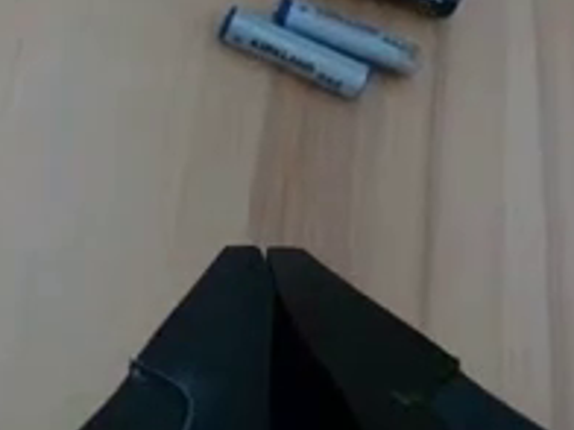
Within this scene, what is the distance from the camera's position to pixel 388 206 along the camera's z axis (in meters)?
0.268

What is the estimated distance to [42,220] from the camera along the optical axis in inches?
9.21

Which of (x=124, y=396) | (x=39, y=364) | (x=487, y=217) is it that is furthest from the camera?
(x=487, y=217)

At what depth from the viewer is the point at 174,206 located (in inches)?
9.73

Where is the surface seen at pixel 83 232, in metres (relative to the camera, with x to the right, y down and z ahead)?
(-0.052, 0.004, 0.237)

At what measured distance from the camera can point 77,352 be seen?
0.227 metres

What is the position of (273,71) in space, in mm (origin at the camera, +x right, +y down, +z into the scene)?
(-5, -41, 269)

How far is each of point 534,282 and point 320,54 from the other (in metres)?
0.086

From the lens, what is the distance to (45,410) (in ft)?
0.726

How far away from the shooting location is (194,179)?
0.823 ft

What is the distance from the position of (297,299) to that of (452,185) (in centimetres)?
19.2

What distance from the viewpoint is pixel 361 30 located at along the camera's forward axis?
27.3 centimetres

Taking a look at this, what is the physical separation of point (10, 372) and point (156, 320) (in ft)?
0.124

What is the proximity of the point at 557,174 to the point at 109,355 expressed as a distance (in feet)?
0.468

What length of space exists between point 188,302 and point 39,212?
155mm

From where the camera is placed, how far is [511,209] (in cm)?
28.1

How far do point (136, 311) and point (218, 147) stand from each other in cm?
5.0

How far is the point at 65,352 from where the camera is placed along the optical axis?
226mm

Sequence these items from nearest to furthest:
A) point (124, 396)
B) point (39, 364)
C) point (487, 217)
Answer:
point (124, 396) → point (39, 364) → point (487, 217)

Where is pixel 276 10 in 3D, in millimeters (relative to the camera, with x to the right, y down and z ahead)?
(-4, -58, 269)

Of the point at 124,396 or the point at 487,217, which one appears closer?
the point at 124,396

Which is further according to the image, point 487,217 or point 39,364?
point 487,217
